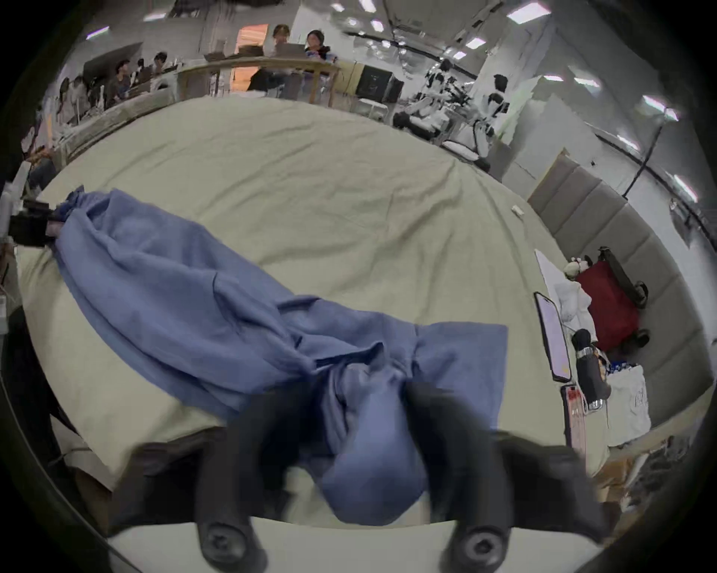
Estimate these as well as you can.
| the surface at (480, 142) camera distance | 202 cm. |
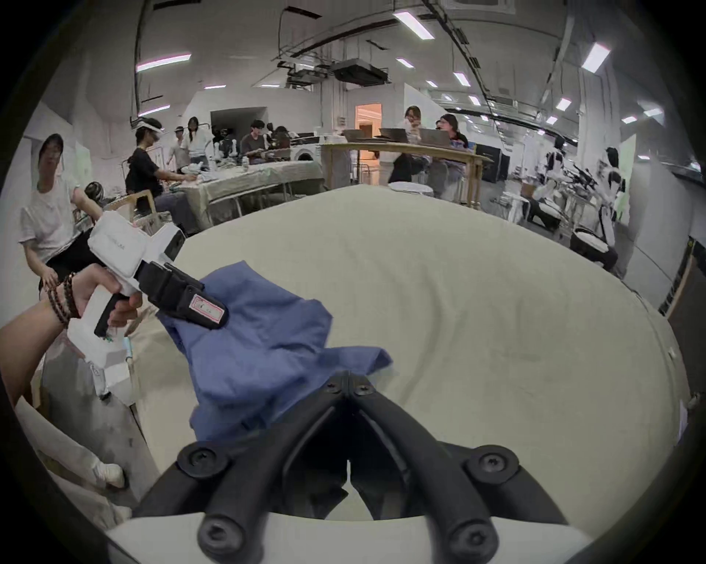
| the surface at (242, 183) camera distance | 125 cm. |
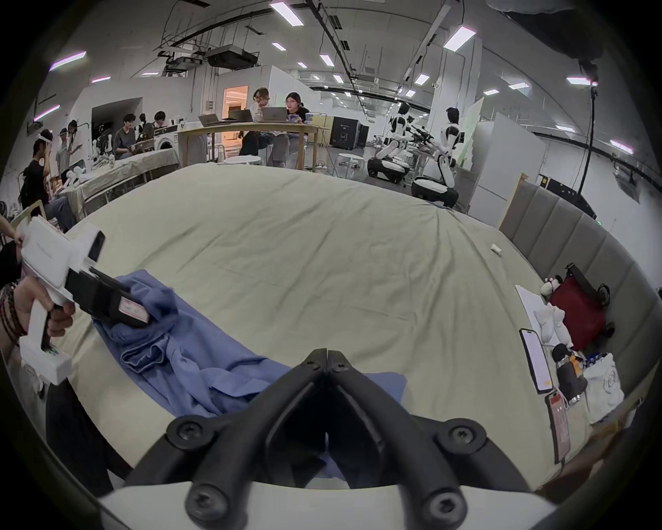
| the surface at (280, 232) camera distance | 44 cm. |
